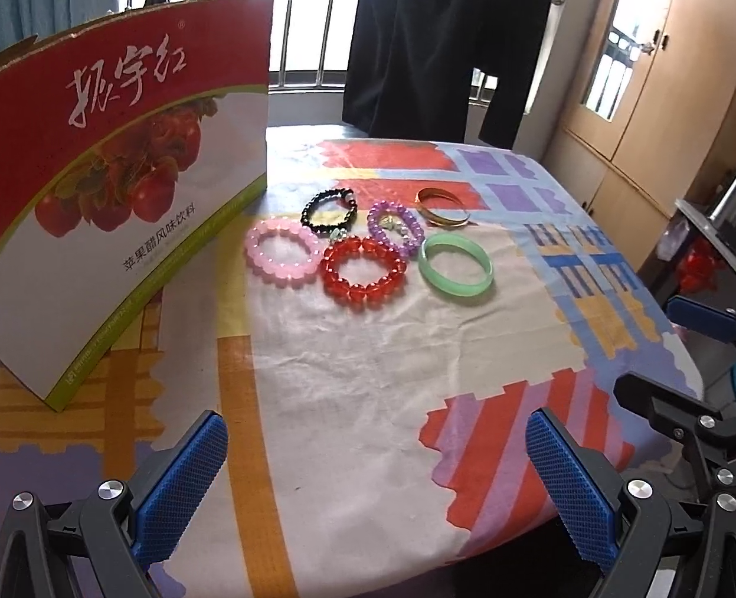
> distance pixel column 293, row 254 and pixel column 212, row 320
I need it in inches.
Somewhere around 4 in.
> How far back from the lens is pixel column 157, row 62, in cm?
The depth is 16 cm.
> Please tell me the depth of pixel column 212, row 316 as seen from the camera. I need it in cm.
Maybe 26 cm.
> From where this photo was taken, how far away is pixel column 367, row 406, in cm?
Its depth is about 23 cm.
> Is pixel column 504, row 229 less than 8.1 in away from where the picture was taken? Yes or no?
no
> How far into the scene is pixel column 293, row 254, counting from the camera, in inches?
It's about 12 in away.
